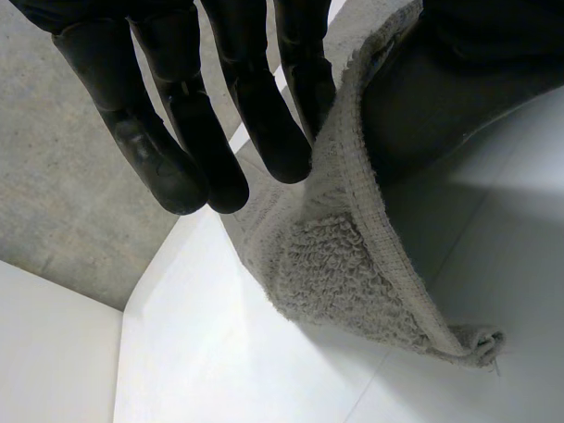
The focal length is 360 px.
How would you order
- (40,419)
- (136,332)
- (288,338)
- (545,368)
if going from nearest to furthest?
(545,368), (288,338), (40,419), (136,332)

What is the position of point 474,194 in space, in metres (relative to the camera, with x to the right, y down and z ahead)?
(0.076, -0.007, 0.141)

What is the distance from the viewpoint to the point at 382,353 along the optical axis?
0.14 meters

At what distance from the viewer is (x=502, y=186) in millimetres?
133

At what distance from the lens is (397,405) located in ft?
0.40

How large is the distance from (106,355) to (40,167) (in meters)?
0.30

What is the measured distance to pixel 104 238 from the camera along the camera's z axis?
1.972 ft

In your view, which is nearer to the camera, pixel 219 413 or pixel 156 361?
pixel 219 413

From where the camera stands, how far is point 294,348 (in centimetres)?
18.4

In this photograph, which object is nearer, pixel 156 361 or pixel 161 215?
pixel 156 361

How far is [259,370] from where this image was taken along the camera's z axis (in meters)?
0.20

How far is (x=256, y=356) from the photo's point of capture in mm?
208

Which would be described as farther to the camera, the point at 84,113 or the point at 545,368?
the point at 84,113

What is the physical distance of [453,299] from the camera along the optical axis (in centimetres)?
12.6

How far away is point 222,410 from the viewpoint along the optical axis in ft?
0.69

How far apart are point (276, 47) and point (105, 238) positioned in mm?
438

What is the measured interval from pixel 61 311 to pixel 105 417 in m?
0.20

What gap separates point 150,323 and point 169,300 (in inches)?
1.78

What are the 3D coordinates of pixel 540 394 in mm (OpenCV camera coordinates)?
(67, 48, 92)

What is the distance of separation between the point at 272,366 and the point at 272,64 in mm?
569

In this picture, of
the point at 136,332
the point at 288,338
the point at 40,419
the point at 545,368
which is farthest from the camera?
the point at 136,332

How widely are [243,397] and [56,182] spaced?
0.51 metres

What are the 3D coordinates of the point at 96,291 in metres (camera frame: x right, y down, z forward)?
(-0.312, 0.135, 0.612)
